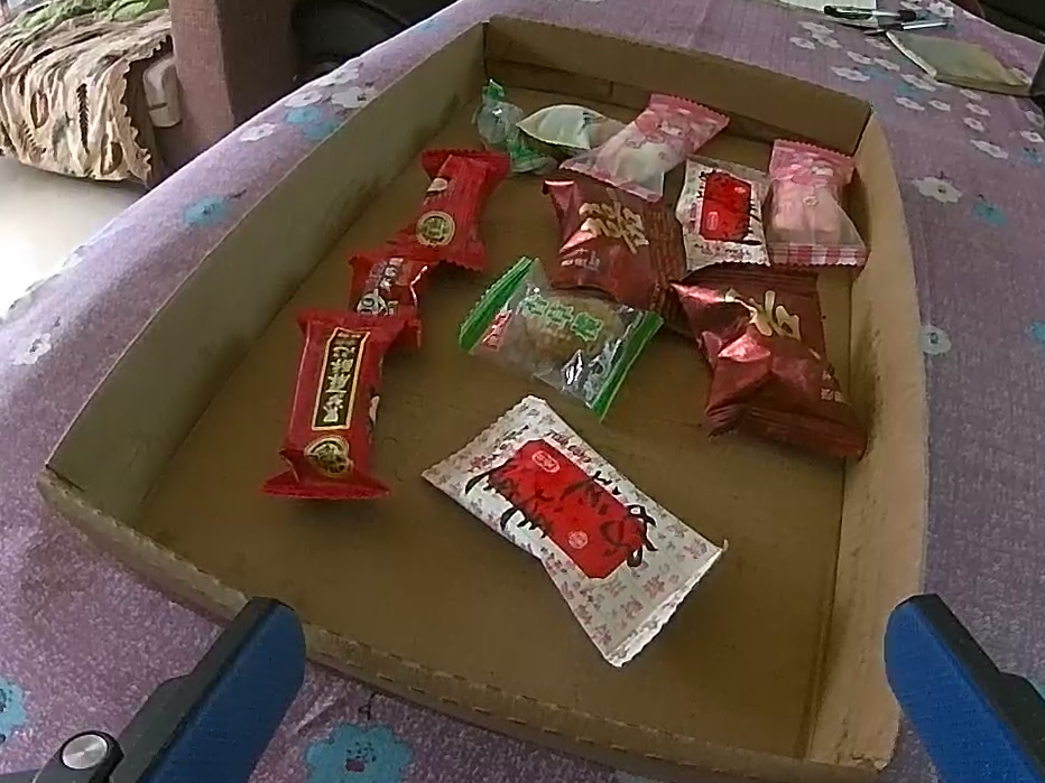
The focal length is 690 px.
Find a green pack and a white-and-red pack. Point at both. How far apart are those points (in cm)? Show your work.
Green pack: at (561, 333), depth ≈ 19.9 cm
White-and-red pack: at (578, 523), depth ≈ 16.3 cm
Gap in the image plane ≈ 4.9 cm
Depth gap = 19.9 − 16.3 = 3.6 cm
Total distance = √(gap in the image plane² + depth gap²) = √(4.9² + 3.6²) = 6.1 cm
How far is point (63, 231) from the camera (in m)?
1.345
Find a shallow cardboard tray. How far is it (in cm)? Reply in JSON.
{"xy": [886, 383], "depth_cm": 19.5}
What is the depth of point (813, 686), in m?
0.158
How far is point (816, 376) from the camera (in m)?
0.190
